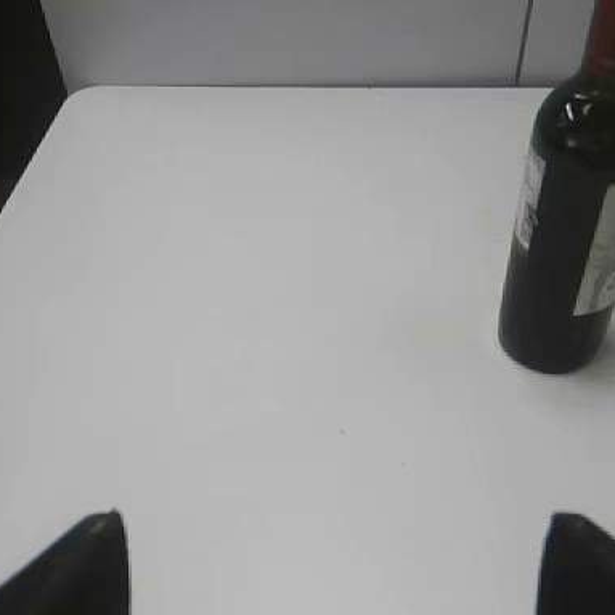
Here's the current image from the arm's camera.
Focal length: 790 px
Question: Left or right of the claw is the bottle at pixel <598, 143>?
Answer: right

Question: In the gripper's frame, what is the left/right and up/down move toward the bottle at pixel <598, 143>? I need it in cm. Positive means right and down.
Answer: 11.5, -4.1

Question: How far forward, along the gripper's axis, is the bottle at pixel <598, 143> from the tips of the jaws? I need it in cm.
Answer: 24.4

